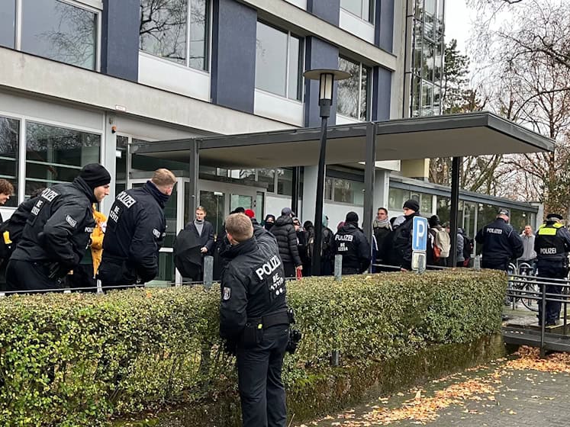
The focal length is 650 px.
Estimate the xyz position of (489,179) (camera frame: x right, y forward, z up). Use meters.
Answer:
(11.33, 35.91, 1.88)

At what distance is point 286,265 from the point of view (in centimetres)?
1041

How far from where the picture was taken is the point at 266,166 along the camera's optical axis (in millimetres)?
15283

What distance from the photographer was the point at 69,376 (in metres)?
4.21

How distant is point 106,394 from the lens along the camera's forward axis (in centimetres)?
444

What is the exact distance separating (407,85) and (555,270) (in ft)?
37.7

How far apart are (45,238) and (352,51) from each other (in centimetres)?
1578

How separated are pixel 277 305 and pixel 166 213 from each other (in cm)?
846

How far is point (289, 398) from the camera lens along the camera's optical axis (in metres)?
6.01

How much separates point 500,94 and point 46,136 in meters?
15.8

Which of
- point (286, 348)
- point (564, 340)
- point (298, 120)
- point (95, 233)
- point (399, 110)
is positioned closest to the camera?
point (286, 348)

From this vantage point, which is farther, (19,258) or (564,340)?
(564,340)

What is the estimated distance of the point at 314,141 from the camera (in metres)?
11.0

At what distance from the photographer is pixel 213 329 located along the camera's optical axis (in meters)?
5.15

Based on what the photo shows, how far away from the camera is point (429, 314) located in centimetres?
808

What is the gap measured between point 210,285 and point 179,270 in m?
4.63

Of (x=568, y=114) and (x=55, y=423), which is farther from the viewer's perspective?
(x=568, y=114)

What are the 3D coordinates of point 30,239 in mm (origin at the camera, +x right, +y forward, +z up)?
(-2064, 5313, -213)

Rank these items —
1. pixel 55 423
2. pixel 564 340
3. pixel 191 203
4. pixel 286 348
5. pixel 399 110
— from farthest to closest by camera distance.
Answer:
pixel 399 110 > pixel 191 203 > pixel 564 340 > pixel 286 348 > pixel 55 423

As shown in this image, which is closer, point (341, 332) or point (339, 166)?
point (341, 332)

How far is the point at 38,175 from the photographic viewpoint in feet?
38.0

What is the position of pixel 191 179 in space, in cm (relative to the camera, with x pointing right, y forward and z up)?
(-175, 1228, 64)

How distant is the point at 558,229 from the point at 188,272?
6.64 meters
